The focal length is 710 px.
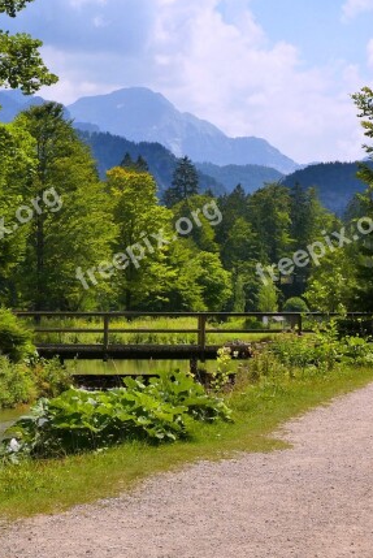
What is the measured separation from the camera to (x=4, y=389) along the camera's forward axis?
17895 millimetres

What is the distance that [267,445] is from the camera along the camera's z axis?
28.8 feet

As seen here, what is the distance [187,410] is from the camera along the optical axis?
9.52m

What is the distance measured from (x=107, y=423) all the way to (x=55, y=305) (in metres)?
37.7

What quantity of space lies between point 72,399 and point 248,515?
11.1ft

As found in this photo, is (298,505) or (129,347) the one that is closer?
(298,505)

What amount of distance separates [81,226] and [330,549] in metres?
38.1

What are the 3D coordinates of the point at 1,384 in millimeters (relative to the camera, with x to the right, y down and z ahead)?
(-4658, 2657, 17973)

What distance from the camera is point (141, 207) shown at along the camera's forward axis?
1949 inches

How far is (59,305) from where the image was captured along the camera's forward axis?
148 ft

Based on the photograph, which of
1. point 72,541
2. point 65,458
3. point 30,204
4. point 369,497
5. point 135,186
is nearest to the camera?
point 72,541

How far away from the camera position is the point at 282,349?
15.8 m

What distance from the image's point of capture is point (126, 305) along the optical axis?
4986 cm

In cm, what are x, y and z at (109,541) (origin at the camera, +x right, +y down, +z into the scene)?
(-60, 204, 554)

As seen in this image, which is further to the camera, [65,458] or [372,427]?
[372,427]

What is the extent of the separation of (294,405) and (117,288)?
3721 cm

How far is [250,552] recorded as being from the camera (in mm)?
5300

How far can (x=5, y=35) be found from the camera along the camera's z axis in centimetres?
2095

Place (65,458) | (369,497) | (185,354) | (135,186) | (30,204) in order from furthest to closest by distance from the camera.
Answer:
(135,186) → (30,204) → (185,354) → (65,458) → (369,497)

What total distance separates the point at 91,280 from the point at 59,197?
529 cm

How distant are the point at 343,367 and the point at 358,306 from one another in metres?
11.2

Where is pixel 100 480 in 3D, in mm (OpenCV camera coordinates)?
(-856, 2010, 7109)

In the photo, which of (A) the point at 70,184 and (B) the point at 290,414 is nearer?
(B) the point at 290,414
